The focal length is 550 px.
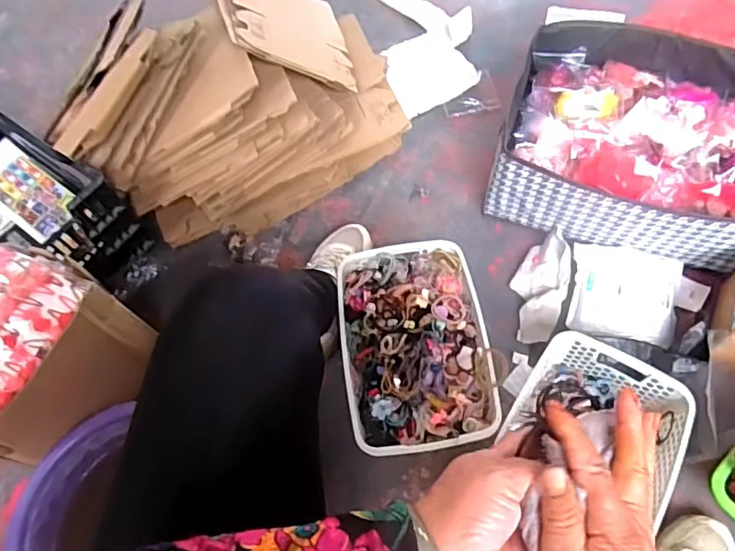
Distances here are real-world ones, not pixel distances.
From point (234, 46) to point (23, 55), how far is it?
0.66 m

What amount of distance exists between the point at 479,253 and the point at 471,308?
169 mm

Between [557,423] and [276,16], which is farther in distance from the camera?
[276,16]

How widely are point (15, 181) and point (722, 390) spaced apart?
116.9cm

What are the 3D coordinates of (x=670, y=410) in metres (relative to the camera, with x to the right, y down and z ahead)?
(0.401, 0.177, 0.719)

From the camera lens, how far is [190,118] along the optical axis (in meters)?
0.87

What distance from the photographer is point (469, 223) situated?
95.6 cm

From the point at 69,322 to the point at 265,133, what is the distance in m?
0.41

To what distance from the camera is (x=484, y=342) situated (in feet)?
2.48

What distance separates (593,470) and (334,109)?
0.79 meters

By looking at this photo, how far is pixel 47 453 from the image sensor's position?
0.73m

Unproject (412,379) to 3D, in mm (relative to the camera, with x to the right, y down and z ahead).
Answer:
(63, 143, 762)

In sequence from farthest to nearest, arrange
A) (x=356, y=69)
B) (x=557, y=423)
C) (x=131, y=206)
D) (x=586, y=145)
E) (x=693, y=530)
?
(x=356, y=69) > (x=131, y=206) > (x=586, y=145) > (x=693, y=530) > (x=557, y=423)

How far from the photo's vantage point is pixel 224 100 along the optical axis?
0.86 m

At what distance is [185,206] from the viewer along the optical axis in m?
0.97

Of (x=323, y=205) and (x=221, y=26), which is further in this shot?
(x=323, y=205)

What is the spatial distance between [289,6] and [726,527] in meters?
1.08

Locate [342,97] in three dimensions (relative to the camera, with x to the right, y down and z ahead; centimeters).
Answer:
(-4.5, -33.2, 101.9)

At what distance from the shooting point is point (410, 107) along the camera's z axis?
1.09 metres

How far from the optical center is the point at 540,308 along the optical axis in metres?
0.85

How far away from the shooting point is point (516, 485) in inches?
12.12

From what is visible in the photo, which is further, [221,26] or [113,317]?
[221,26]

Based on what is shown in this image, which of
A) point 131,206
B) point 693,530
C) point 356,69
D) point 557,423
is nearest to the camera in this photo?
point 557,423
